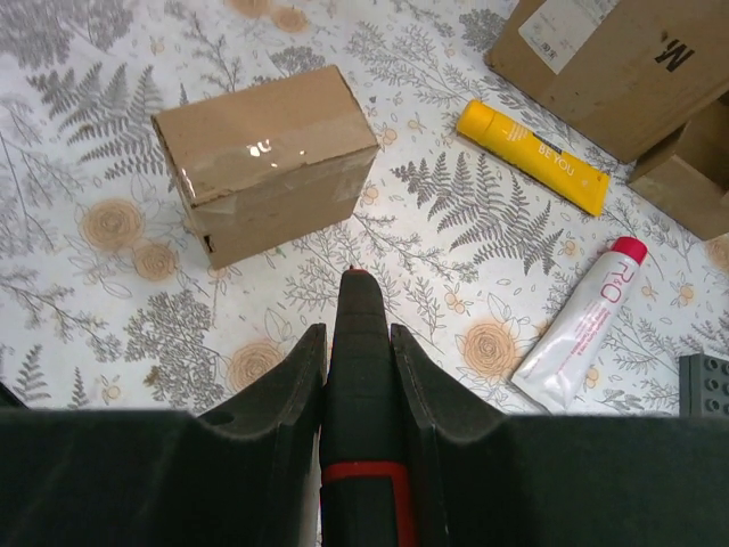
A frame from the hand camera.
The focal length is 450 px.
(1) To slide the tube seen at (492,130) toward the centre of the photo, which side of it should you push on, right or left?
Solution: right
(2) To slide the tube to the horizontal centre of the photo, which way should it move, left or right?
Solution: left
